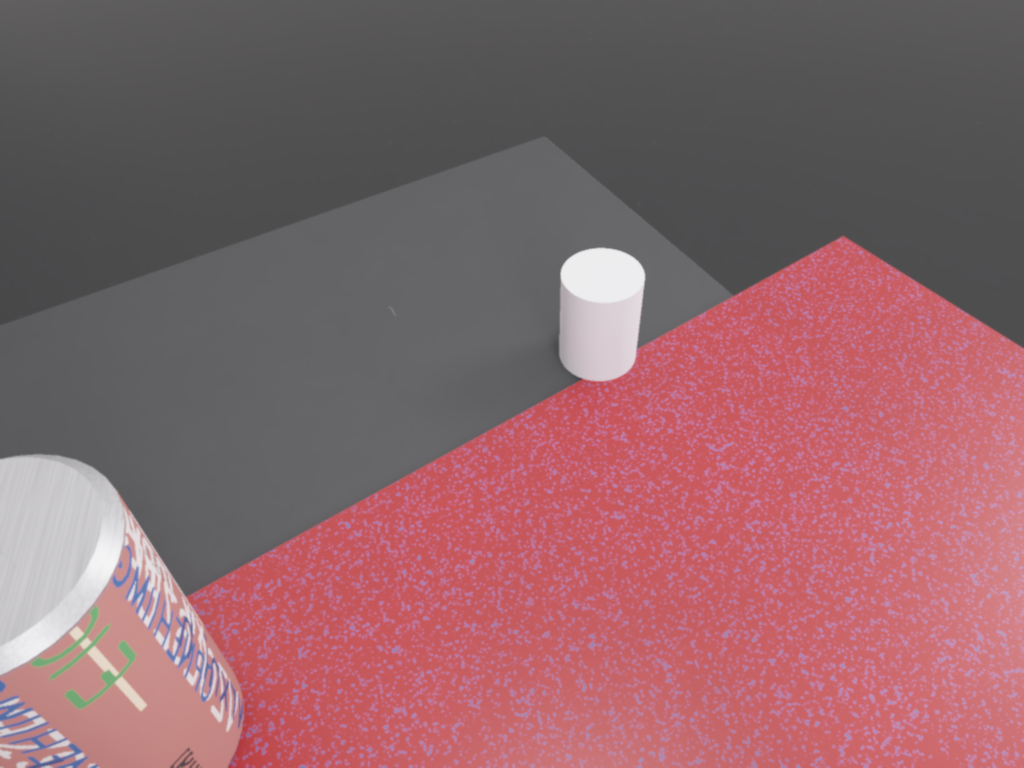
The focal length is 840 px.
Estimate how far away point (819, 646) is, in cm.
30.8
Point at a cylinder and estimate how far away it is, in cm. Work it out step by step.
Position in the image: (600, 313)
Endpoints: (599, 380), (603, 249)
Apparent size = √((603 - 599)² + (380 - 249)²) = 131 px
Real size ≈ 6.1 cm
Depth = focal length × real size / apparent size = 840 × 6.1 / 131 = 39.1 cm
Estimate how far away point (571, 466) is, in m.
0.366
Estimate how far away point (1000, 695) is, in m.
0.294
